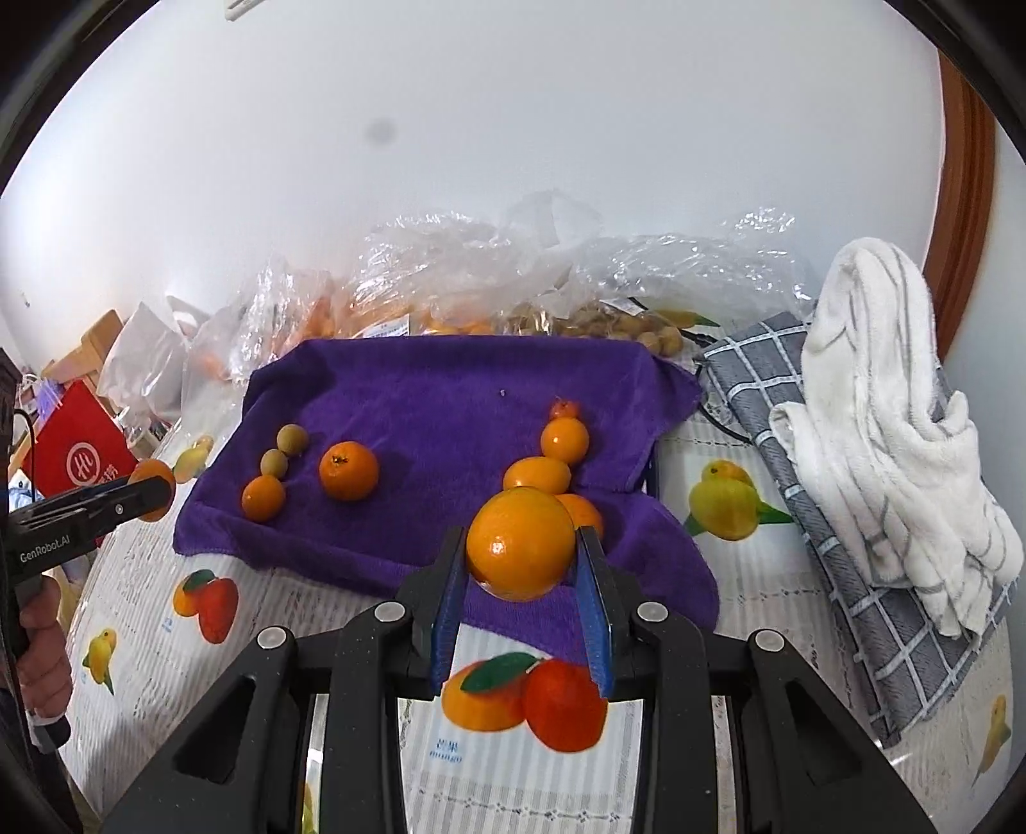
Query: Not the length, the width: how wide is the smooth orange fruit located at <521, 543>? Roughly is fine. Say it as you would aloud.
Result: Three centimetres.
Query: Work out how far the smooth orange fruit located at <521, 543> is from the oval orange fruit located at <543, 473>. Roughly is fine. Say it as you would aloud.
Result: Thirteen centimetres.
Query: Is the smooth orange fruit located at <521, 543> or is the oval orange fruit located at <543, 473> the farther one from the camera?
Result: The oval orange fruit.
Query: What distance separates the white towel located at <857, 412> from the camera? Roughly is fine. Say it as you would aloud.
Result: Eighteen centimetres.
